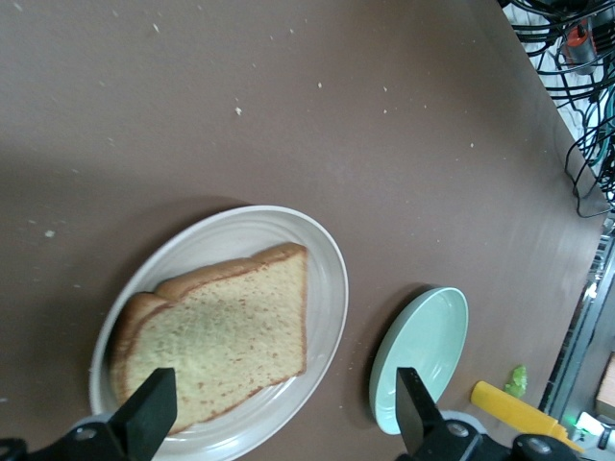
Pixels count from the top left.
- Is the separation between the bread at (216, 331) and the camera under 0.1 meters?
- No
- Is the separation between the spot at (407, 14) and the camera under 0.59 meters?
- Yes
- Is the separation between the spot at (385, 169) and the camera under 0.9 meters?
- Yes
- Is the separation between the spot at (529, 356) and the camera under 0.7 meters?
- No
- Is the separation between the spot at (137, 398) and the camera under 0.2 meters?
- Yes
